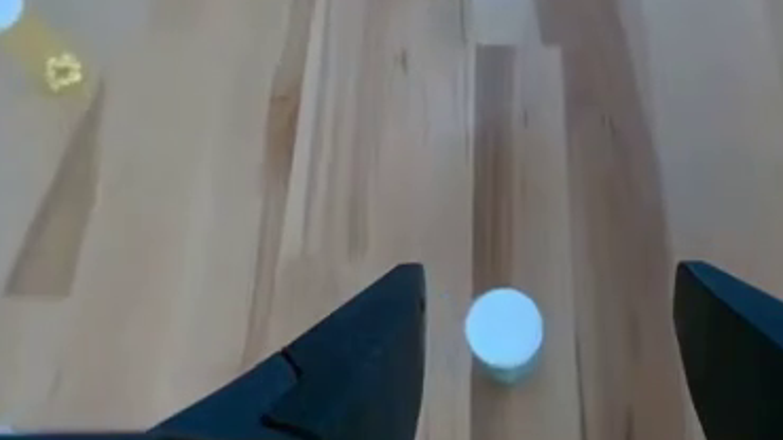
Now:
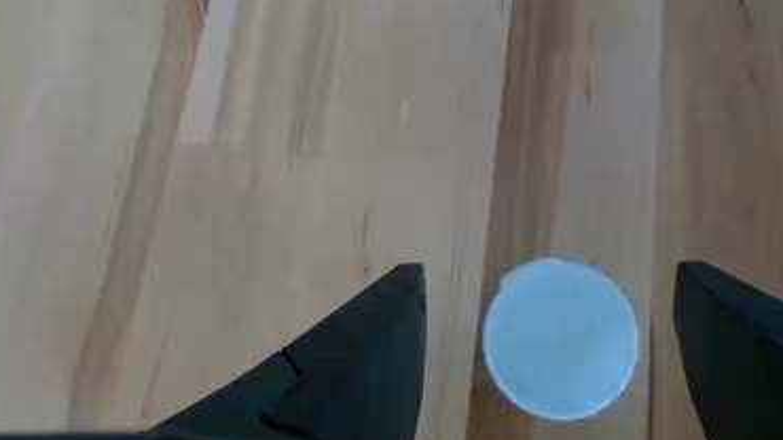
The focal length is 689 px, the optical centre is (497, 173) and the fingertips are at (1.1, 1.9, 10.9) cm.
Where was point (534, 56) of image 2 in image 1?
[490, 189]
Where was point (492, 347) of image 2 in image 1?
[470, 334]
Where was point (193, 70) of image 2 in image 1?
[285, 212]
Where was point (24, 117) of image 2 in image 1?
[186, 251]
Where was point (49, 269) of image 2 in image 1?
[211, 342]
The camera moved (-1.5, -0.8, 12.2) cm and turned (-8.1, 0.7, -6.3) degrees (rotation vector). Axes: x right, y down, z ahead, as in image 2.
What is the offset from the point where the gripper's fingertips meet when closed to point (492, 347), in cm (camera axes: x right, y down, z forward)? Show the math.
Match in image 1: (470, 334)
Lens distortion: small
With the camera's turn undone = (470, 334) rotated by (8.1, -0.7, 6.3) degrees = (450, 230)
Shift in y = 230 - 347 = -117 px
Pixels from centre = 230 - 173 = 57 px
Depth = (focal length × move down - pixels from centre × move ahead) / shift = (689 × (-0.8) - 57 × 12.2) / (-117) = (-551.2 - 695.4) / (-117) = -1246.6 / (-117) = 10.7 cm
Right of the camera = (x - centre x) × depth / focal length = (492 - 497) × 10.7 / 689 = -0.1 cm
Down from the camera = (y - centre y) × depth / focal length = (347 - 173) × 10.7 / 689 = 2.7 cm
From the fingertips = (right, down, depth) - fingertips = (-0.1, 2.7, 10.7) - (1.1, 1.9, 10.9) = (-1.2, 0.8, -0.2) cm
Between the fingers? yes
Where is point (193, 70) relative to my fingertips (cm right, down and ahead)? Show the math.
Match in image 1: (285, 212)
Lens distortion: small
With the camera's turn undone = (285, 212) rotated by (8.1, -0.7, 6.3) degrees = (277, 90)
Shift in x = 277 - 193 = 84 px
Pixels from centre = 277 - 497 = -220 px
Depth = (focal length × move right - pixels from centre × move ahead) / shift = (689 × (-1.5) - (-220) × 12.2) / 84 = (-1033.5 - (-2684)) / 84 = 1650.5 / 84 = 19.6 cm
Right of the camera = (x - centre x) × depth / focal length = (193 - 497) × 19.6 / 689 = -8.6 cm
Down from the camera = (y - centre y) × depth / focal length = (70 - 173) × 19.6 / 689 = -2.9 cm
From the fingertips = (right, down, depth) - fingertips = (-8.6, -2.9, 19.6) - (1.1, 1.9, 10.9) = (-9.7, -4.8, 8.7) cm
Between the fingers? no
